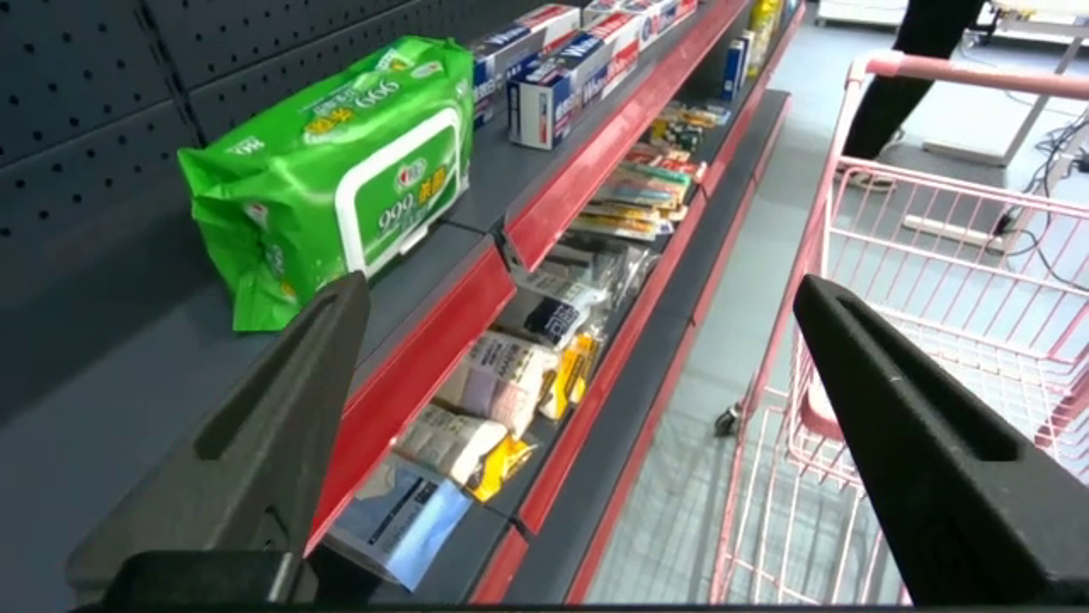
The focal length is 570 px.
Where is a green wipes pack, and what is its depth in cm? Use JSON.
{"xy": [341, 162], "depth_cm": 29.8}
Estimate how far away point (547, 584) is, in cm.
99.5
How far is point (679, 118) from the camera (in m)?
1.44
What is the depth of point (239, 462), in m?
0.08
